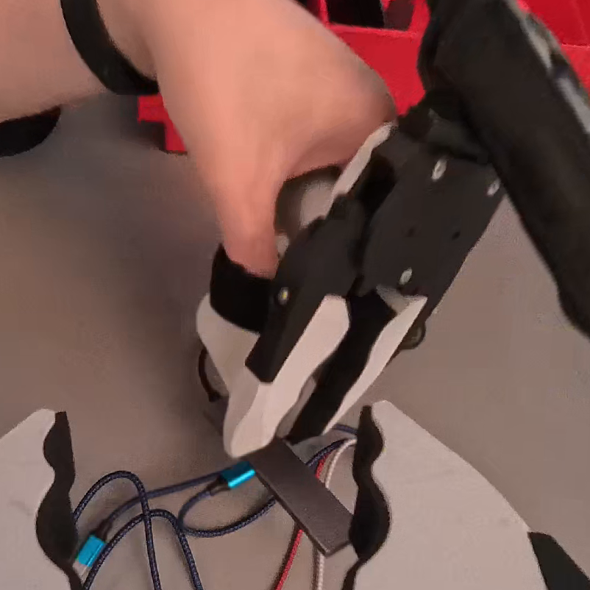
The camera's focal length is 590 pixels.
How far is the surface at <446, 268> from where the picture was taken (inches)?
approximately 9.9 inches
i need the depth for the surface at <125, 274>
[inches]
approximately 14.5 inches
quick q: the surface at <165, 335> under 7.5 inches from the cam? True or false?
false
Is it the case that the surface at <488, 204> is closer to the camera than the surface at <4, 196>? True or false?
true
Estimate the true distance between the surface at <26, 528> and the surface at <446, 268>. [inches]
approximately 7.9 inches
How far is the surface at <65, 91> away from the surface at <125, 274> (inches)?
approximately 4.2 inches
